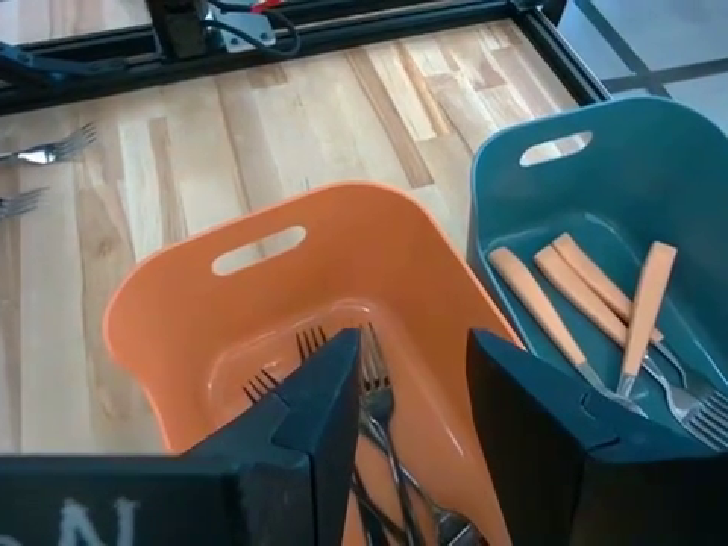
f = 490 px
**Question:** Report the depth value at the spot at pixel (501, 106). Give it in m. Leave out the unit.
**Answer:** 0.500

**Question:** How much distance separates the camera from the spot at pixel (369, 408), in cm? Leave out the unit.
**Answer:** 34.3

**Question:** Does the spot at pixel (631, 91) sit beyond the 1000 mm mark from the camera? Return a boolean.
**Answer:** true

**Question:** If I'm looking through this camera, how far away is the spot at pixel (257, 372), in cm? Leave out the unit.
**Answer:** 35.6

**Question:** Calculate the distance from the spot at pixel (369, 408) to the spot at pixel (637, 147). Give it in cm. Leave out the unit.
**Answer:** 27.8

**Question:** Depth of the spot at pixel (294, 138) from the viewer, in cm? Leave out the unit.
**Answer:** 47.2

